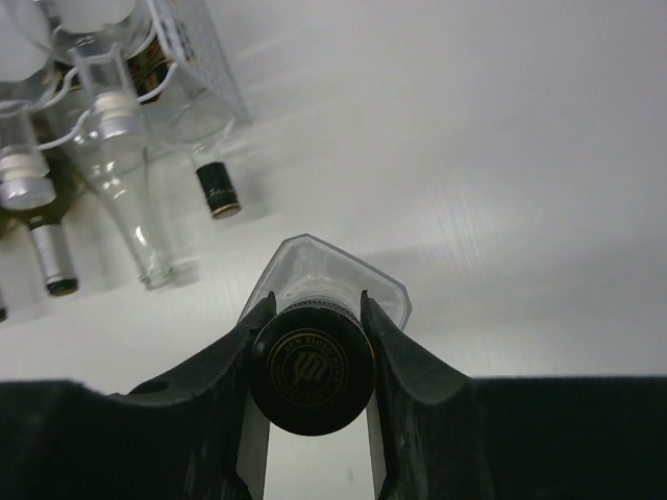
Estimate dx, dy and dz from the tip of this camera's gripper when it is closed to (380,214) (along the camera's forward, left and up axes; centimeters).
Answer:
(25.0, -4.9, 5.7)

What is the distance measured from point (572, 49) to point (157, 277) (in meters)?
0.451

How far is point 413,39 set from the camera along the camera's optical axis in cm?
40.2

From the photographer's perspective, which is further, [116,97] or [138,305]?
[138,305]

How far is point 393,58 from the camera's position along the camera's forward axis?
1.328 ft

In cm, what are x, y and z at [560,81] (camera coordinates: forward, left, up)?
(37.7, -20.8, 15.9)

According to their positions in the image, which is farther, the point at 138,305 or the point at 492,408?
the point at 138,305

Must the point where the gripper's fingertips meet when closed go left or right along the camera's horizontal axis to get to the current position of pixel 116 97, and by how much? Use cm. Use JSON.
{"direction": "left", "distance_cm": 14.4}

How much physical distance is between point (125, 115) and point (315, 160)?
0.184m

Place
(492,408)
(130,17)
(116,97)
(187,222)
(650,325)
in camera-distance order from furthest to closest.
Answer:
(187,222), (650,325), (130,17), (116,97), (492,408)

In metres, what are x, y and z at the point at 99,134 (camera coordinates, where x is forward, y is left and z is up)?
(0.278, 0.162, 0.080)

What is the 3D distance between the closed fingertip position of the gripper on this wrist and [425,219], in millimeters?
264

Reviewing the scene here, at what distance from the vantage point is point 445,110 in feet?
1.289

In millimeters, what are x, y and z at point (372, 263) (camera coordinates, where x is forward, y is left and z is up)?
(398, -35, -11)

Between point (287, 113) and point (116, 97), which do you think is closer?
point (116, 97)

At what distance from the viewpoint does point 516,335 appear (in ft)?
1.220

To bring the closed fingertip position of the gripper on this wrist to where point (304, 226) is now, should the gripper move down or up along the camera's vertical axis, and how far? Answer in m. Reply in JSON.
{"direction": "up", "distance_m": 0.045}

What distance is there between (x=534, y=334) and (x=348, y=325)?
32.9 centimetres

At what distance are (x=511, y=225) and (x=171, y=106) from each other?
333 mm

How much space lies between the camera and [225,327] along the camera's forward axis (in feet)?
1.383

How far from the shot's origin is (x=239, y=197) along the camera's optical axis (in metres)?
0.425

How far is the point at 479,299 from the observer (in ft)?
1.244

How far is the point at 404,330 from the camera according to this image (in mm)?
389

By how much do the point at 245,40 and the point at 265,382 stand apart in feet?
1.459

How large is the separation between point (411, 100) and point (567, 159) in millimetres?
155

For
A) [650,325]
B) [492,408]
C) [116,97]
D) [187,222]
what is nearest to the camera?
[492,408]

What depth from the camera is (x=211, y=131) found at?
0.434 metres
